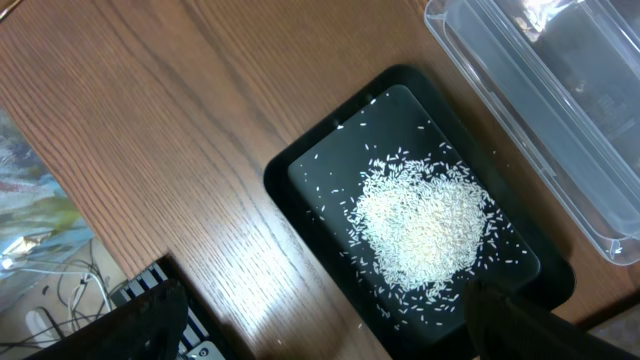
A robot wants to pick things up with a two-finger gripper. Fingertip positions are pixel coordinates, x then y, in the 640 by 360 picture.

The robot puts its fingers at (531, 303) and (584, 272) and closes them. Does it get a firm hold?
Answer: Yes

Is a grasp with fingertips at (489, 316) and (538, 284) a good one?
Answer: No

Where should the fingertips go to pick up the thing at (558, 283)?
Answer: [[538, 258], [578, 299]]

